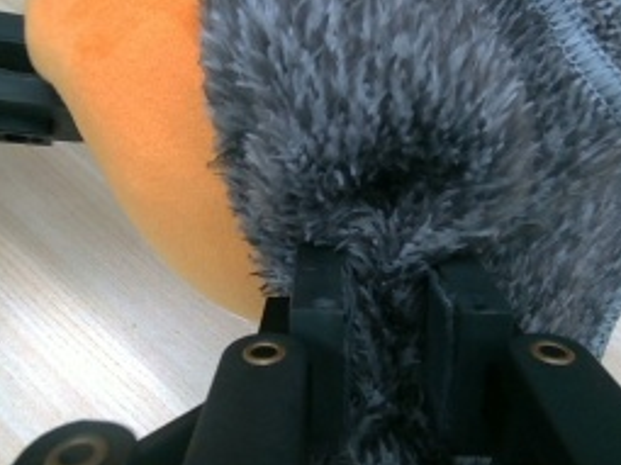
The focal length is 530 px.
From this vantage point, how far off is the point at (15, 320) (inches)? 7.9 inches
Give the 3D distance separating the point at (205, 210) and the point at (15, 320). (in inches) 5.0 inches
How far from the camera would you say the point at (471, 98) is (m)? 0.087 metres
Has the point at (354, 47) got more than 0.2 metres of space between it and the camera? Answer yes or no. no
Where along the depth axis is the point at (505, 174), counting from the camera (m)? 0.089 metres
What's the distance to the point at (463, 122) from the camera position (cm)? 8.5 centimetres
